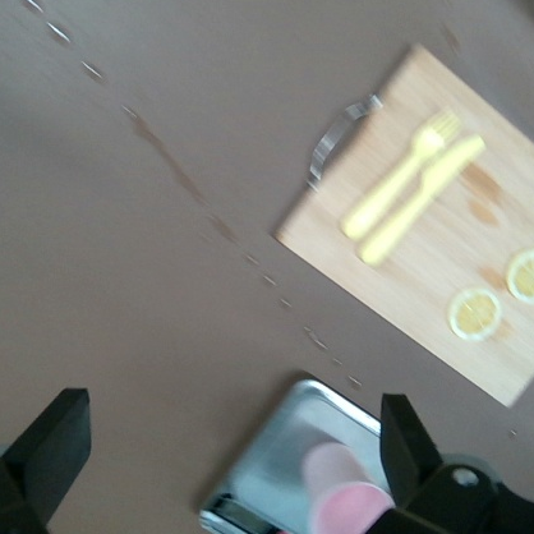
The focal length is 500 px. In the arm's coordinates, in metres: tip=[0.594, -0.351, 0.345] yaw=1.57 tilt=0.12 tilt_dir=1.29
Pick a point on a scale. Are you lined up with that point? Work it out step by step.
Scale: at (282, 464)
Going straight down, the gripper lands at: (217, 253)
Offset right in the picture: about 0.060 m
Offset up in the picture: about -0.221 m
Picture right, in the arm's axes = (cos(yaw), sin(yaw)) = (cos(1.57), sin(1.57)) = (0.001, 1.000)
Picture up, in the arm's axes = (-sin(yaw), cos(yaw)) = (-1.000, 0.001)
Move = offset right * picture right + offset up * picture up = 0.060 * (0.001, 1.000) + (-0.221) * (-1.000, 0.001) = (0.221, 0.060) m
Target = tip + move = (0.594, -0.351) + (0.221, 0.060) = (0.815, -0.291) m
Distance to move = sqrt(0.221^2 + 0.060^2) = 0.229 m
Lined up (within 0.02 m)? 0.229 >= 0.02, so no
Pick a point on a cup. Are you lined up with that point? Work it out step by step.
Cup: at (345, 503)
Going straight down, the gripper lands at: (217, 253)
Offset right in the picture: about 0.101 m
Offset up in the picture: about -0.205 m
Picture right, in the arm's axes = (cos(yaw), sin(yaw)) = (cos(1.57), sin(1.57)) = (0.001, 1.000)
Picture up, in the arm's axes = (-sin(yaw), cos(yaw)) = (-1.000, 0.001)
Move = offset right * picture right + offset up * picture up = 0.101 * (0.001, 1.000) + (-0.205) * (-1.000, 0.001) = (0.205, 0.101) m
Target = tip + move = (0.594, -0.351) + (0.205, 0.101) = (0.799, -0.250) m
Distance to move = sqrt(0.205^2 + 0.101^2) = 0.229 m
Lined up (within 0.02 m)? 0.229 >= 0.02, so no
